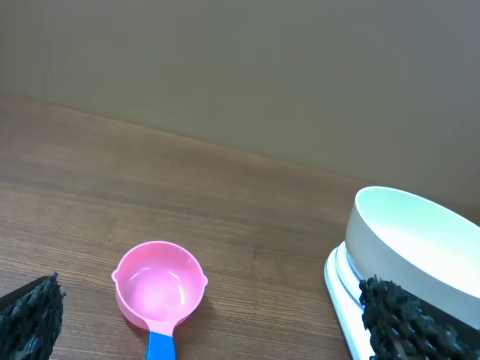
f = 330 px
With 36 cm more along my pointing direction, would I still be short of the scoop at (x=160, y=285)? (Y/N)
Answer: N.
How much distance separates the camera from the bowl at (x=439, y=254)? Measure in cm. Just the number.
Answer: 36.8
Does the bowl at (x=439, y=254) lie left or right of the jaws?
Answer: right
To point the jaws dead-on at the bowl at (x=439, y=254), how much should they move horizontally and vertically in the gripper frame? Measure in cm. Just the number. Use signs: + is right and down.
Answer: (25.2, 16.6)
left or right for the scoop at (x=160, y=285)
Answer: left
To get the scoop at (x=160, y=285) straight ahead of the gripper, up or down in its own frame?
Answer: down
